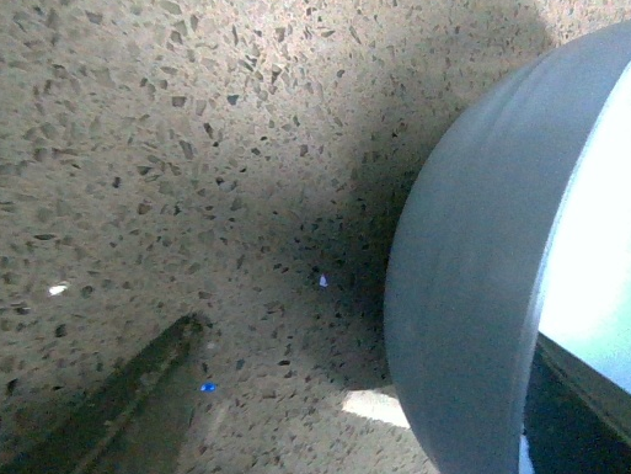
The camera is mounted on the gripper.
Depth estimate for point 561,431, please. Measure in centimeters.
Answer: 8.1 cm
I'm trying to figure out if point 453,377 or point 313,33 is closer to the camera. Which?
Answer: point 453,377
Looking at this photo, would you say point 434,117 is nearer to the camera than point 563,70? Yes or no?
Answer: no
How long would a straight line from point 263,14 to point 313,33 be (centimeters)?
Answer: 1.3 cm
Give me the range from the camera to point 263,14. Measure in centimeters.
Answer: 10.2 cm
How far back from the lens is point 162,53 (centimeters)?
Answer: 9.0 cm
